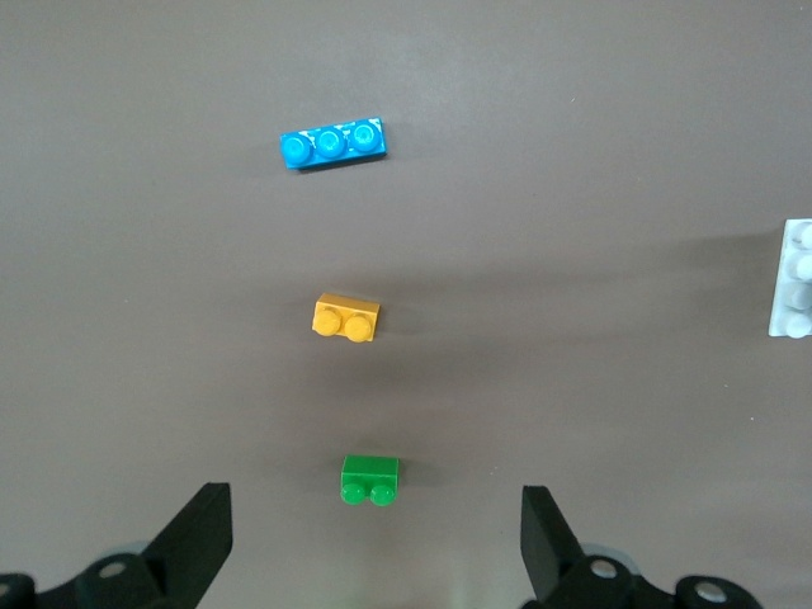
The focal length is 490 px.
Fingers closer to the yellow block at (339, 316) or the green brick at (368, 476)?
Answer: the yellow block
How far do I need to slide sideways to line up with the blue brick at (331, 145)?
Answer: 61 mm to the left
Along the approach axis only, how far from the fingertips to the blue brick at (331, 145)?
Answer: 296 mm
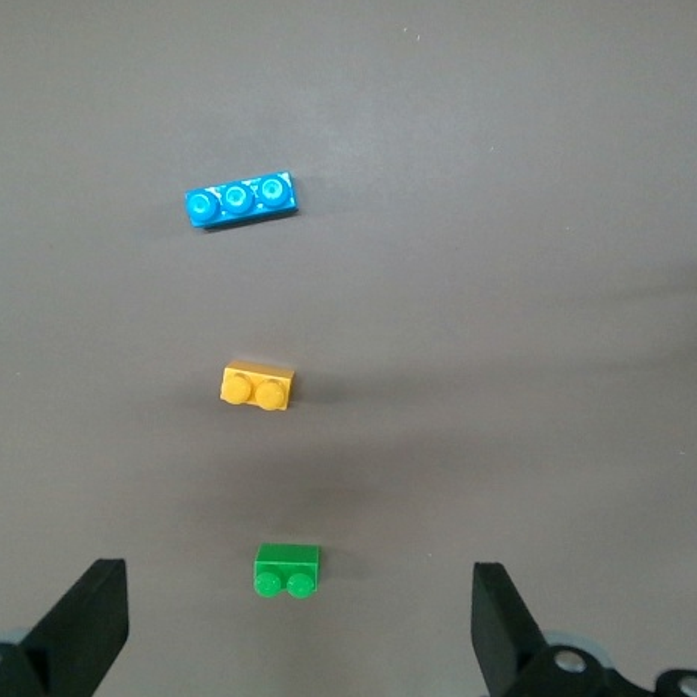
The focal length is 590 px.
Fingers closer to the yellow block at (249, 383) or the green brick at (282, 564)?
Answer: the yellow block
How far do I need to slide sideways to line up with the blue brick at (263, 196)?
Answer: 56 mm to the left
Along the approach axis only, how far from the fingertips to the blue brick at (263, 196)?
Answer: 355 mm
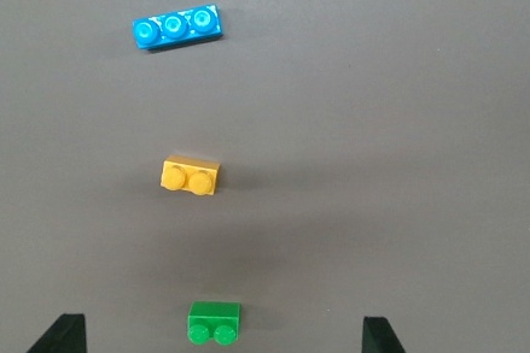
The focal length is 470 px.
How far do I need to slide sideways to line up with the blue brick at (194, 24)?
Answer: 57 mm to the left
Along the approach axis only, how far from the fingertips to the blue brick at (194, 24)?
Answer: 359 mm
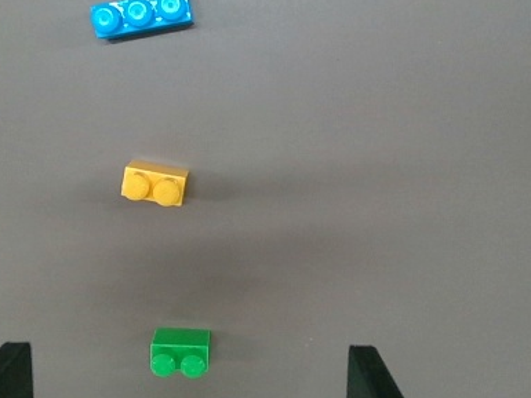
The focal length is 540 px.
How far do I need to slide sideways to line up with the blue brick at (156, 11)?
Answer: 57 mm to the left
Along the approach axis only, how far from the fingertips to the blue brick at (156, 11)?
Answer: 360 mm
